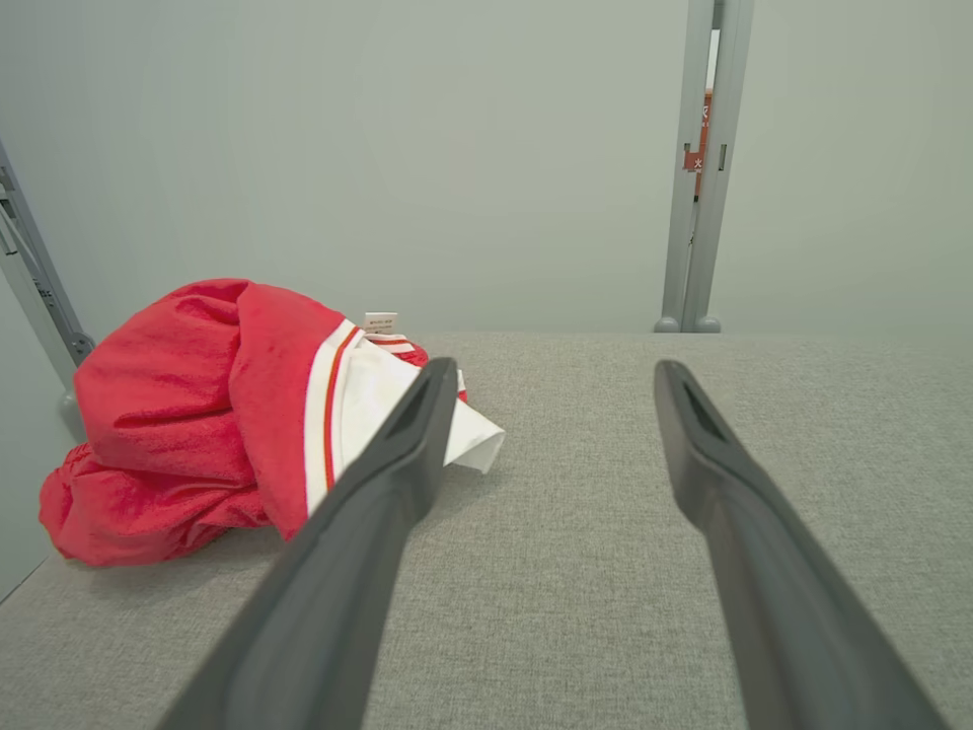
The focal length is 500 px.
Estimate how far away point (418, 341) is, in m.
0.470
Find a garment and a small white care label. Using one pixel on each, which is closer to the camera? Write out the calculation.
Garment: at (240, 388), depth ≈ 23.5 cm
Small white care label: at (380, 320), depth ≈ 36.9 cm
Depths: 23.5 < 36.9
Answer: garment
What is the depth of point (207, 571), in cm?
24.7
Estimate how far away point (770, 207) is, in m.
0.711
